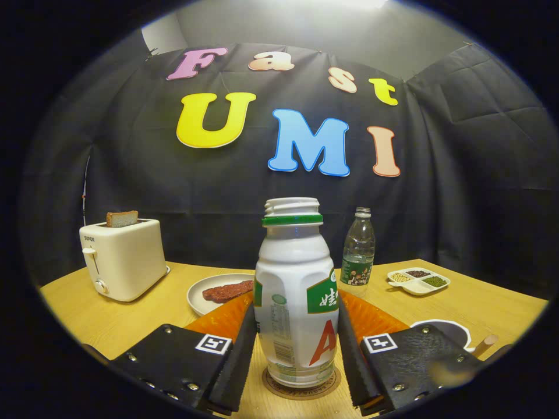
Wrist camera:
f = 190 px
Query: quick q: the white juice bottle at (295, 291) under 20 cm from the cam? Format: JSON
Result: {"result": true}
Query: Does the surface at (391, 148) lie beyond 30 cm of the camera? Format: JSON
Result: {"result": true}
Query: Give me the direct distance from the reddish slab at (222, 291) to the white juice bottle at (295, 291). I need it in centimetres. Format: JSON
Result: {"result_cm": 25.7}
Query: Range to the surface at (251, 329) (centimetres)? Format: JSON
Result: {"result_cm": 9.4}
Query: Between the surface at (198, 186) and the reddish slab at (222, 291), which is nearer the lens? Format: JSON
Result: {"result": "reddish slab at (222, 291)"}
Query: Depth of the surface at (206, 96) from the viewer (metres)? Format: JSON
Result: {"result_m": 0.638}
